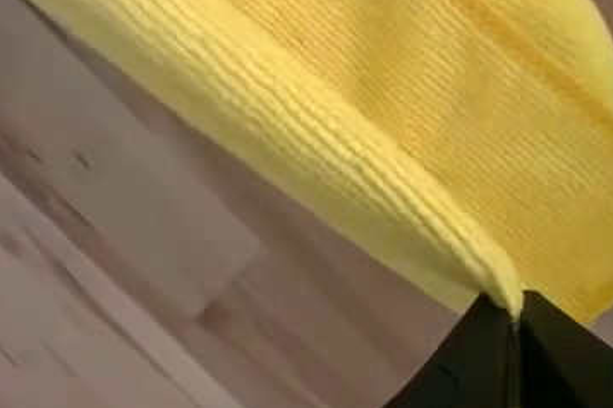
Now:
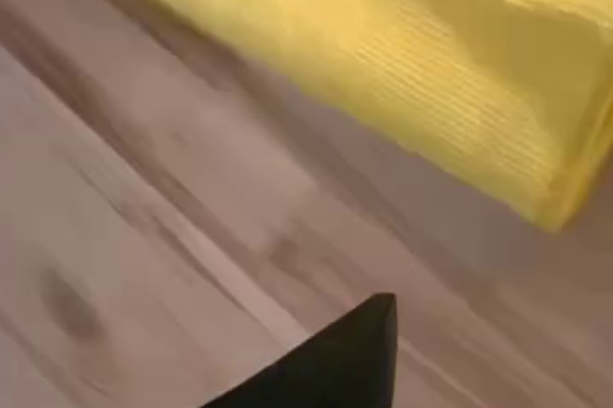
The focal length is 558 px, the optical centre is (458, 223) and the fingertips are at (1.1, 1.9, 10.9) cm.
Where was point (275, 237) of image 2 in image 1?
[205, 299]
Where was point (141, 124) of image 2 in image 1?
[28, 135]
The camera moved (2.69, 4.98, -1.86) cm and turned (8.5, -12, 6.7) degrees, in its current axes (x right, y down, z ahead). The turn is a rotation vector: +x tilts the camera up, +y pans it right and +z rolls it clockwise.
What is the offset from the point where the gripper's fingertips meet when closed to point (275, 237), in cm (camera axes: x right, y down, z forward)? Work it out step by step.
Match in image 1: (205, 299)
Lens distortion: small
Without the rotation = (205, 299) rotated by (-8.5, 12, -6.7) degrees = (344, 399)
Parallax in y = 399 − 237 = 162 px
Pixels from centre = 399 − 223 = 176 px
Depth = (focal length × move down − pixels from centre × move ahead) ÷ parallax = (558 × 4.98 − 176 × (-1.86)) ÷ 162 = (2778.84 − (-327.36)) ÷ 162 = 3106.2 ÷ 162 = 19.2 cm
Right of the camera = (x − centre x) × depth ÷ focal length = (275 − 458) × 19.2 ÷ 558 = -6.3 cm
Down from the camera = (y − centre y) × depth ÷ focal length = (237 − 223) × 19.2 ÷ 558 = 0.5 cm
From the fingertips = (right, down, depth) − fingertips = (-6.3, 0.5, 19.2) − (1.1, 1.9, 10.9) = (-7.4, -1.4, 8.3) cm
Would closing now pinch that exact spot? no
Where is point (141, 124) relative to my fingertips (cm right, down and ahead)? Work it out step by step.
Match in image 1: (28, 135)
Lens distortion: small
Without the rotation = (28, 135) rotated by (-8.5, 12, -6.7) degrees = (190, 262)
Parallax in y = 262 − 124 = 138 px
Pixels from centre = 262 − 223 = 39 px
Depth = (focal length × move down − pixels from centre × move ahead) ÷ parallax = (558 × 4.98 − 39 × (-1.86)) ÷ 138 = (2778.84 − (-72.54)) ÷ 138 = 2851.38 ÷ 138 = 20.7 cm
Right of the camera = (x − centre x) × depth ÷ focal length = (141 − 458) × 20.7 ÷ 558 = -11.8 cm
Down from the camera = (y − centre y) × depth ÷ focal length = (124 − 223) × 20.7 ÷ 558 = -3.7 cm
From the fingertips = (right, down, depth) − fingertips = (-11.8, -3.7, 20.7) − (1.1, 1.9, 10.9) = (-12.9, -5.6, 9.8) cm
Would closing now pinch that exact spot? no
